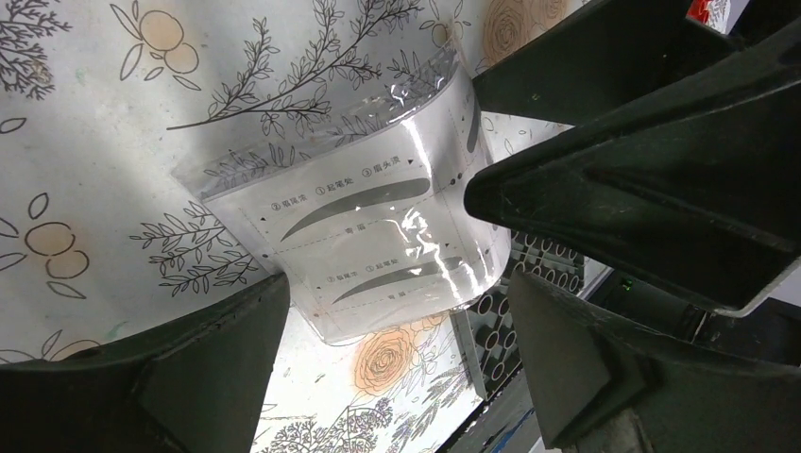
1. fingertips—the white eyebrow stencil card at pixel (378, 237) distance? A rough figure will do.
2 cm from the fingertips.
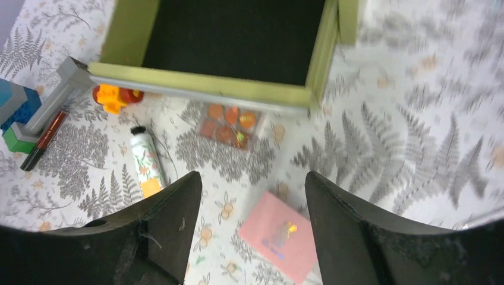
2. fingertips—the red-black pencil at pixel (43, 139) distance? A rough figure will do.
38 cm from the fingertips.
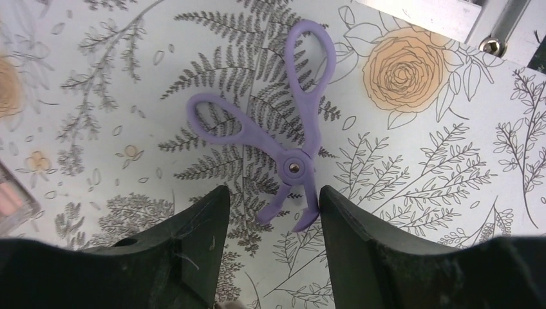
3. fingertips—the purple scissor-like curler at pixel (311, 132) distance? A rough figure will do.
4 cm from the fingertips.
